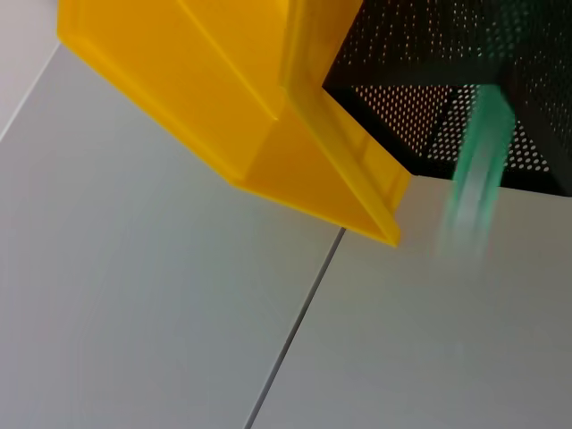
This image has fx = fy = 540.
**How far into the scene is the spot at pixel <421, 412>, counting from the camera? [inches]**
13.5in.

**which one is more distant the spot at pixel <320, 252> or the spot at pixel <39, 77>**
The spot at pixel <39, 77>.

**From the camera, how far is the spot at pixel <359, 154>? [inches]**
10.8in.

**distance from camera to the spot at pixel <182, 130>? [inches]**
13.6in.

